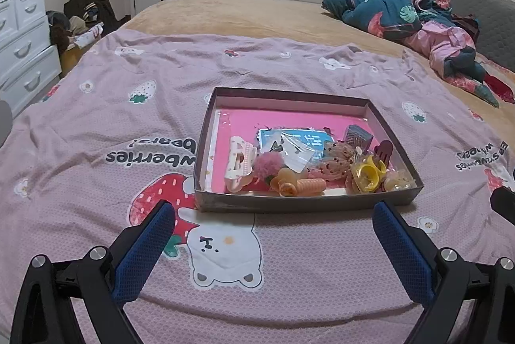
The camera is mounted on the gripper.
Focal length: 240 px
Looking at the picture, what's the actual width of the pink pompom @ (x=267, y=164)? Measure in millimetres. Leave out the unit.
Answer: 42
